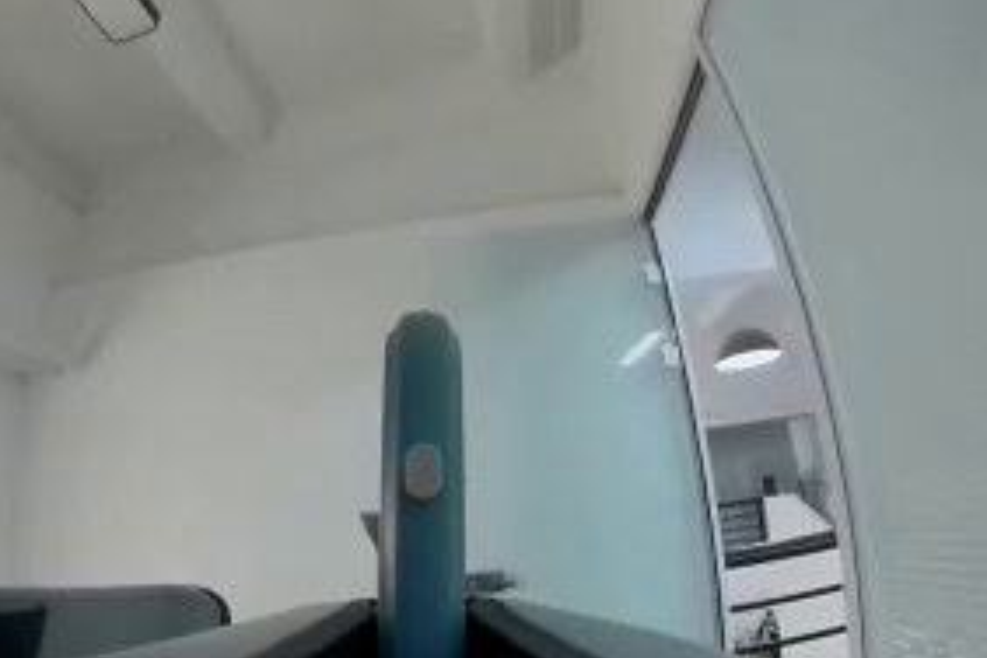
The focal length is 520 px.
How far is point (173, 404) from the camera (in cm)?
224.9
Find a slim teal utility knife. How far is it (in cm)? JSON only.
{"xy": [421, 586], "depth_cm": 9.2}
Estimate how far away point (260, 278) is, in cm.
236.9
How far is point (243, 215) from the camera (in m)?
2.61
